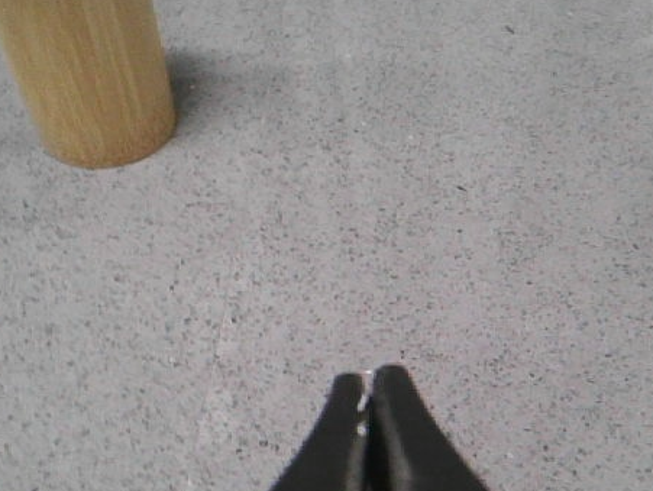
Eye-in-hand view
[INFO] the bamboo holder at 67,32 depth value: 34.8 centimeters
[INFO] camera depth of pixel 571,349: 33.6 centimeters
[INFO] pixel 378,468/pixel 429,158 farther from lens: pixel 429,158
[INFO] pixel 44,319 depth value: 35.2 centimeters
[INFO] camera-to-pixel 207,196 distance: 40.6 centimeters
